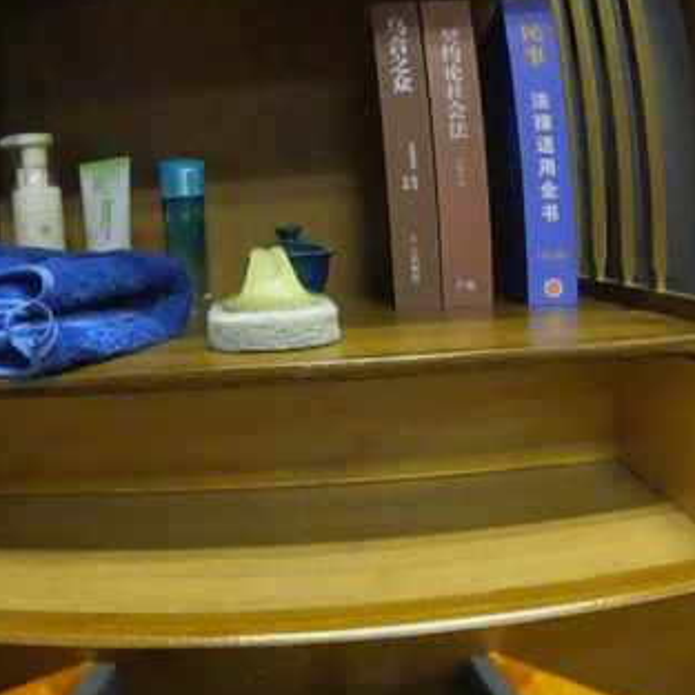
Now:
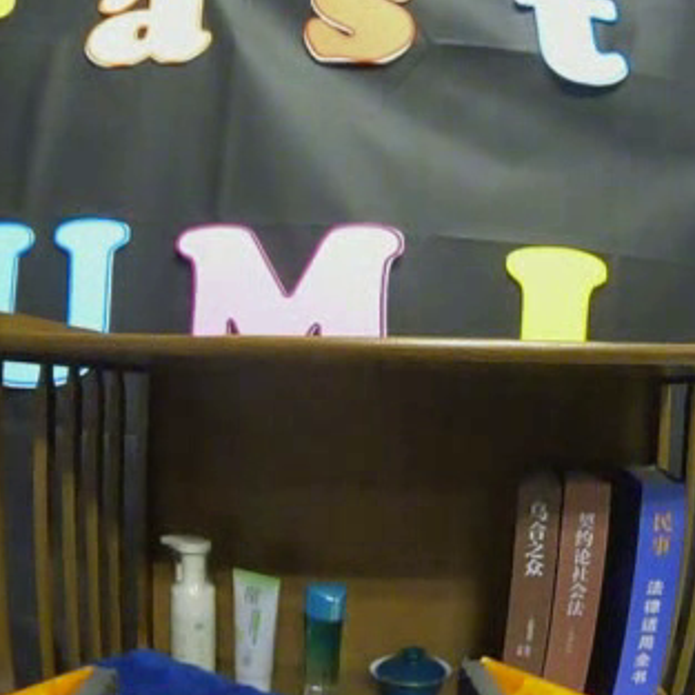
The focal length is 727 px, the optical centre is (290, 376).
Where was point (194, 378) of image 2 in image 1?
[32, 11]
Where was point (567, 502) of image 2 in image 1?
[425, 18]
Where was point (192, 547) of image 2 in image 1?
[31, 140]
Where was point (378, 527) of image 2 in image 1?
[232, 138]
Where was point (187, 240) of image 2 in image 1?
out of view
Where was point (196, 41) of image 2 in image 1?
out of view
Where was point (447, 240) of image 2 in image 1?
out of view
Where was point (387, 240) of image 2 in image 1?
out of view
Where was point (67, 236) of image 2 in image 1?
out of view
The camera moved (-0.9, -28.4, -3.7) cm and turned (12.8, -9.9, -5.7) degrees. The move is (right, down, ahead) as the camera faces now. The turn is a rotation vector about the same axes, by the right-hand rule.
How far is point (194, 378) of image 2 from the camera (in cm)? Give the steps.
Same point in image 1: (32, 11)
Lens distortion: too large to triangulate
Estimated depth ~ 77.0 cm
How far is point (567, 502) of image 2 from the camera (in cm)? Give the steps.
Same point in image 1: (425, 18)
Lens distortion: too large to triangulate
Estimated depth ~ 54.1 cm
